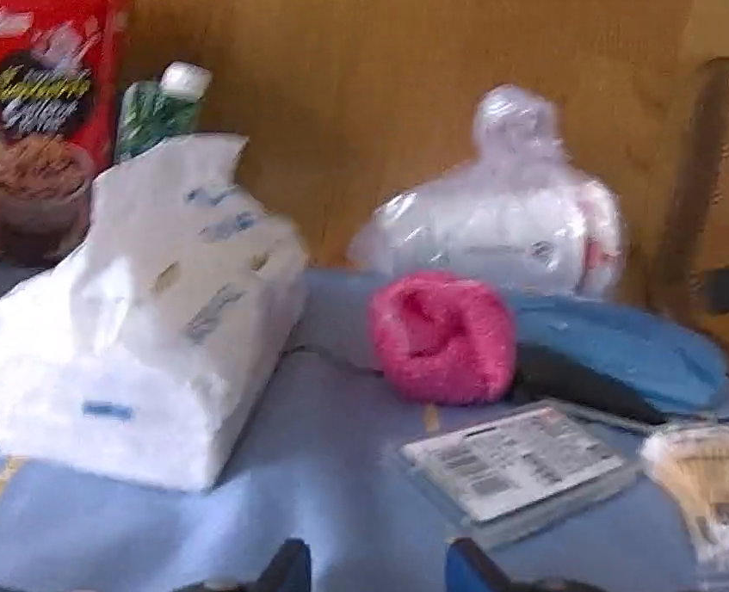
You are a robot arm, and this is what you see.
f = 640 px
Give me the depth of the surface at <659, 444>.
Roughly 23.0 centimetres.
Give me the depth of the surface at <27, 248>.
Roughly 35.9 centimetres.
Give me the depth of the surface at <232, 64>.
Roughly 45.6 centimetres.
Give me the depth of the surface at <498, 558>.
Roughly 18.3 centimetres.
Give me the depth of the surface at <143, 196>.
Roughly 20.5 centimetres.
